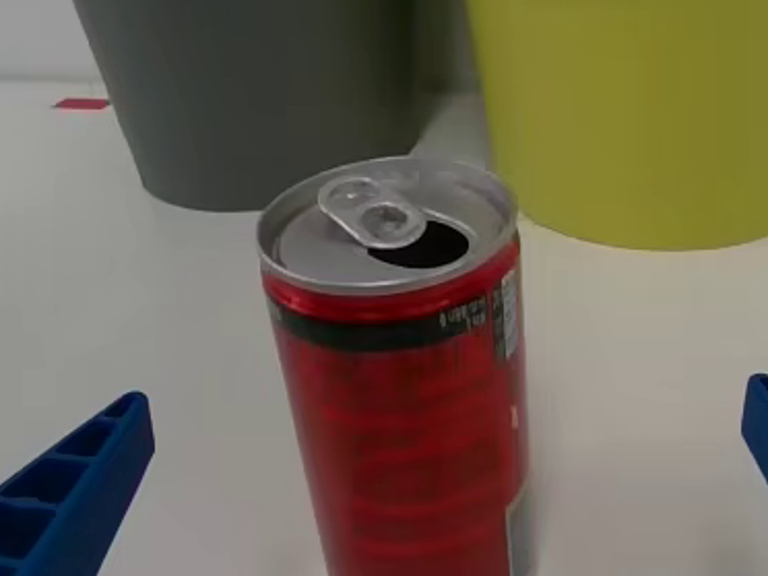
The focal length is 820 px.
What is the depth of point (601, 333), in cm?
29.1
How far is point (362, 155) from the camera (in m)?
0.41
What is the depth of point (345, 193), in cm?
17.1
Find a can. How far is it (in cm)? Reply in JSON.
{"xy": [395, 399], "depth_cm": 14.8}
